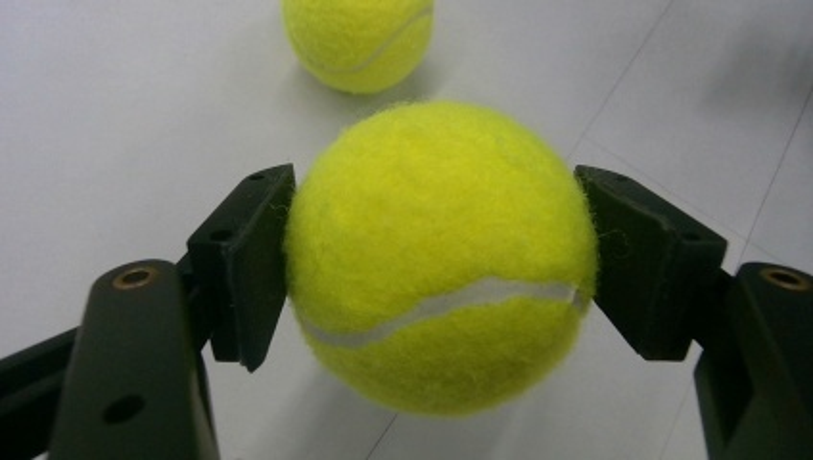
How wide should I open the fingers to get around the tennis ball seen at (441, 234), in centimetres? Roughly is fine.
About 7 centimetres.
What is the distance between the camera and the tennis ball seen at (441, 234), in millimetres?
Roughly 75 millimetres from the viewpoint.
